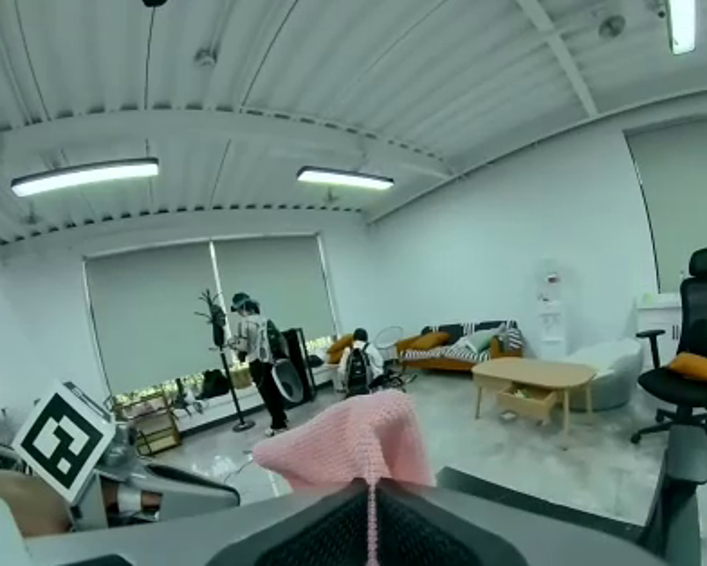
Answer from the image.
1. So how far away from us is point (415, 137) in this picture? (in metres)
Somewhere near 2.95 meters.
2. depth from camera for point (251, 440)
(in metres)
It's roughly 2.48 meters from the lens.
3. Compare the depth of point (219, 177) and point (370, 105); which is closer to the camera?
point (370, 105)
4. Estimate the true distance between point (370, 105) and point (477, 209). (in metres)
Roughly 1.94 meters in a straight line.
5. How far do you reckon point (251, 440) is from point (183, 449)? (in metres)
My estimate is 0.90 meters.
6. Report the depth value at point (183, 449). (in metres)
Depth: 2.46 meters.
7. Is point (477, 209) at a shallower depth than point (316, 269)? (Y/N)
Y
